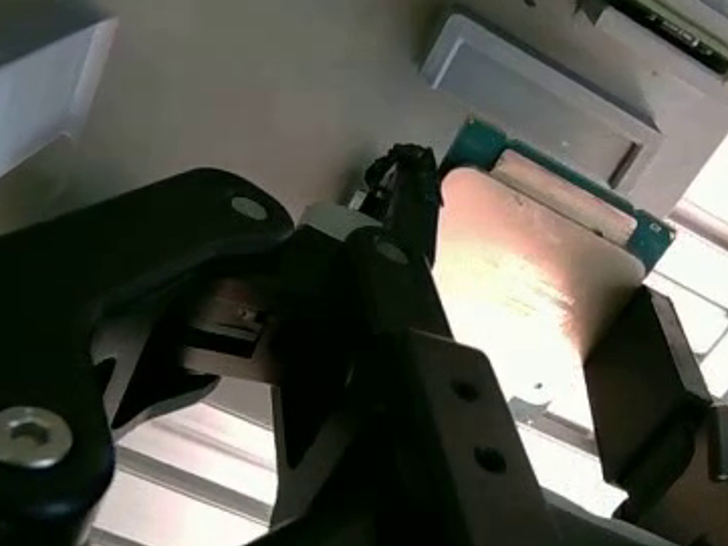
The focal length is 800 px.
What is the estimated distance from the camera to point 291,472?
0.11 metres

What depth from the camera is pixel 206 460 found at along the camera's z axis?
0.27 meters

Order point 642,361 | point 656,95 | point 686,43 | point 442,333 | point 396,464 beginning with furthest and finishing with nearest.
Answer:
point 656,95 → point 686,43 → point 642,361 → point 442,333 → point 396,464

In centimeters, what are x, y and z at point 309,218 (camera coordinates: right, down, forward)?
(-0.8, -0.8, 12.6)

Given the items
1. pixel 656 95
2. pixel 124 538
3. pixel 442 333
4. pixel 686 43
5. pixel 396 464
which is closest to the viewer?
pixel 396 464

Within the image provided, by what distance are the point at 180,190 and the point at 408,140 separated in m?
0.10

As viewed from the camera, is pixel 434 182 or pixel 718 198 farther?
pixel 718 198

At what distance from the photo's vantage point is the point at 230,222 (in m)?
0.11

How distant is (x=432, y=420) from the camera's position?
82 millimetres

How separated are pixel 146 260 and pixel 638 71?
136 millimetres

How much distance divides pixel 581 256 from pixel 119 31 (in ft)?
0.40

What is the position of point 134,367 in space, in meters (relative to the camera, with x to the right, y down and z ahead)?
(-0.029, 0.012, 0.105)

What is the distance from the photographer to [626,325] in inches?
5.84

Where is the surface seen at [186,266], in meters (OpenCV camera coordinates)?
(-0.021, -0.001, 0.101)

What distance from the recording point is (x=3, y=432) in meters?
0.07

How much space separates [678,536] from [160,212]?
0.261 feet

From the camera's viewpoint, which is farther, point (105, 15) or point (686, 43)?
point (105, 15)

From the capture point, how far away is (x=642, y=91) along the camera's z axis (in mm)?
189

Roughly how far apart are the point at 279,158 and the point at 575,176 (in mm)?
89

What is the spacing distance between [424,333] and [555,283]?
64 mm

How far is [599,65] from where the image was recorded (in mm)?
187

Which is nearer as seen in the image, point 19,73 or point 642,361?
point 642,361

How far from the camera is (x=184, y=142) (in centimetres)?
21.0
